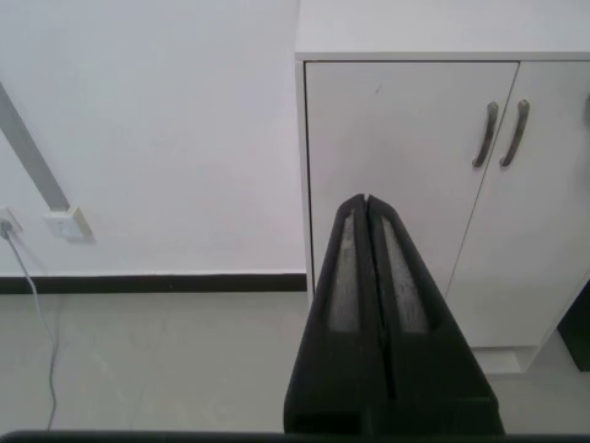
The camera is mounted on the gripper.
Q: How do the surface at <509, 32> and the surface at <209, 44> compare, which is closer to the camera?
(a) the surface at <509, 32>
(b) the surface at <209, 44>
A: a
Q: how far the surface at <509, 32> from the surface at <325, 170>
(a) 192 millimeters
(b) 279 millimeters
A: b
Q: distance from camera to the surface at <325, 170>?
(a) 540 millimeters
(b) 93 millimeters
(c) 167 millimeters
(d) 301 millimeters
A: a
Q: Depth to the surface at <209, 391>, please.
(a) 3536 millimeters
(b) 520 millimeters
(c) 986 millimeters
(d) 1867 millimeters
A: c
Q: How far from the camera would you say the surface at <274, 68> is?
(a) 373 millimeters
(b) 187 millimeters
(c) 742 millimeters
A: c
